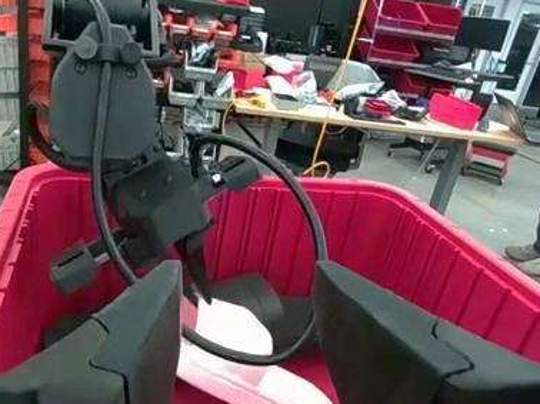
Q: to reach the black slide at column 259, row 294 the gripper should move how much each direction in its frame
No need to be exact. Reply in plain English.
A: The move is 53 mm to the right, 229 mm down and 354 mm forward.
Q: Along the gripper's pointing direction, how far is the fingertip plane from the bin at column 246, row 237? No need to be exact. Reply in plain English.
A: 391 mm ahead.
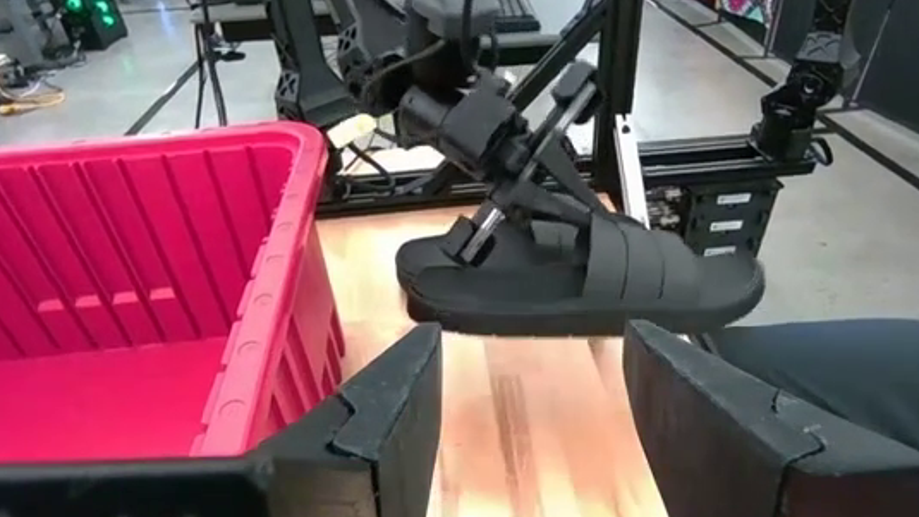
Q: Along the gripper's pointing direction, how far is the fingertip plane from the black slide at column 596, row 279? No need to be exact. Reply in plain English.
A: 257 mm ahead.
